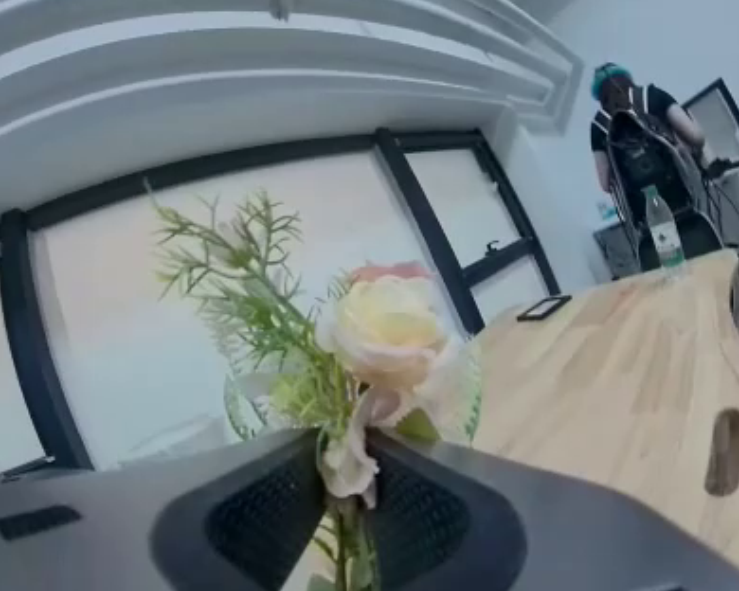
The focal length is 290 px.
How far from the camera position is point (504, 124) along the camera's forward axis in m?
1.724

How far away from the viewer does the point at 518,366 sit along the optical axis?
1.937 ft

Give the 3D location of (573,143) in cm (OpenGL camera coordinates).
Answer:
(187.0, 136.4, -213.2)

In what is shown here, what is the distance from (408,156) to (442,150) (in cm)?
32.9

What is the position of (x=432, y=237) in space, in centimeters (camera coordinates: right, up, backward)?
(32.1, 29.0, -141.2)

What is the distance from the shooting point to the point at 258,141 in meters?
1.068

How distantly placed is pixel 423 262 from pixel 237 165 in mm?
986

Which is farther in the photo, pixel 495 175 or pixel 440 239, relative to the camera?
pixel 495 175

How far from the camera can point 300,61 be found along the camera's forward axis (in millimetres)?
964

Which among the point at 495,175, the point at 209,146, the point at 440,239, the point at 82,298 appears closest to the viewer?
the point at 82,298

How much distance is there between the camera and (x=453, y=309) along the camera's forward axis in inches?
57.45

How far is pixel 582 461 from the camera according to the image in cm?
26.1

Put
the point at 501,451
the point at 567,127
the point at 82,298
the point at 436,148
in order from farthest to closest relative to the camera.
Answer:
the point at 567,127, the point at 436,148, the point at 82,298, the point at 501,451

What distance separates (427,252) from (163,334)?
1234 millimetres

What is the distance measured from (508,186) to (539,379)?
1.796 metres

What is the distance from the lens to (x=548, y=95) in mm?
2102

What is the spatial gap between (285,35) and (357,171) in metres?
0.708

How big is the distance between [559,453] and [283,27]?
1.396m

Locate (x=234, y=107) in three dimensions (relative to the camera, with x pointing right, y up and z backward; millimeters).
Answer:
(-464, 663, -822)

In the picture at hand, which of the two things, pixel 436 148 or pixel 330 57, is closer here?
pixel 330 57

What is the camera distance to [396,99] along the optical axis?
1200 millimetres

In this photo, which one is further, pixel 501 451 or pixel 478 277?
pixel 478 277

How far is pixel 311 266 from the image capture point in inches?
45.68
